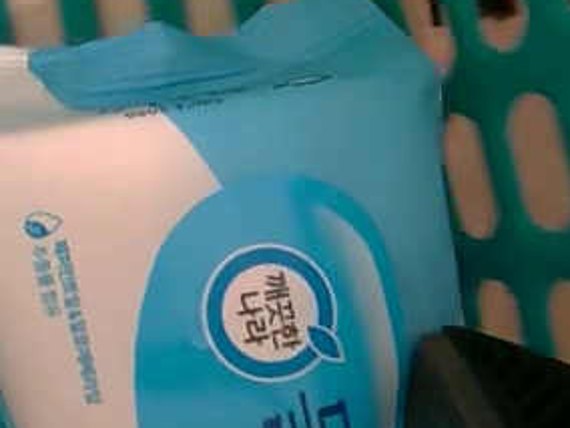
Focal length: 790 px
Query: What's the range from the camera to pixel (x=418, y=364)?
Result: It's about 4.6 in away.
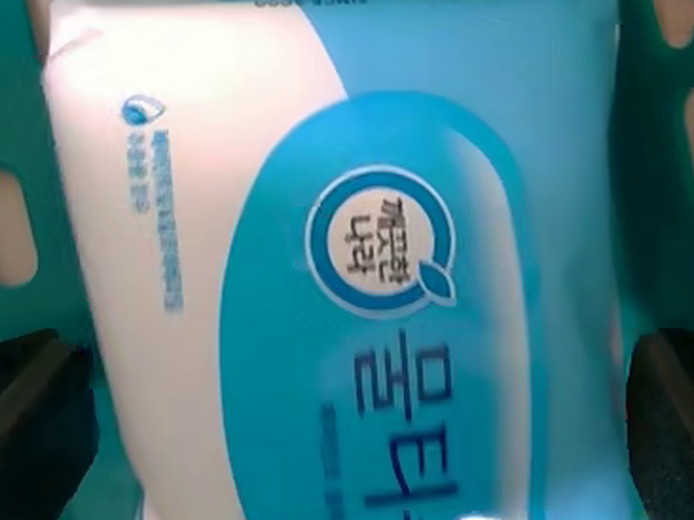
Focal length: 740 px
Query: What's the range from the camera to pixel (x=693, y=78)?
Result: It's about 5.0 in away.
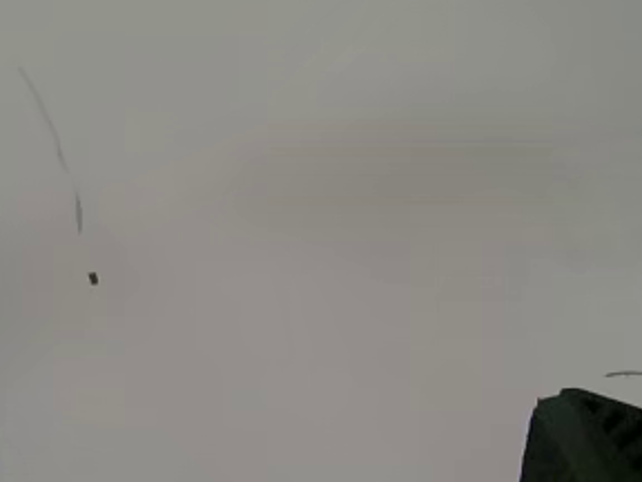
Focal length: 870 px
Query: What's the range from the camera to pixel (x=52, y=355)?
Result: It's about 15.4 in away.
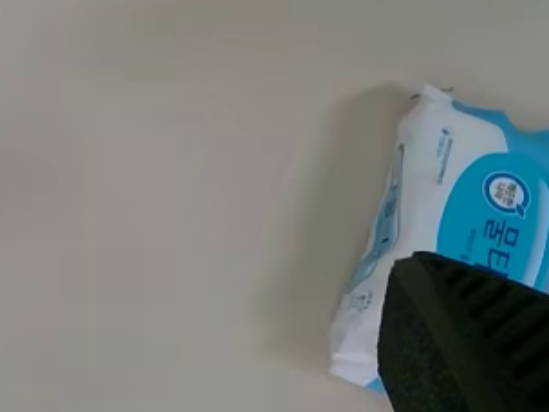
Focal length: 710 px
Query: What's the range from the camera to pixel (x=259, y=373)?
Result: It's about 12.7 in away.
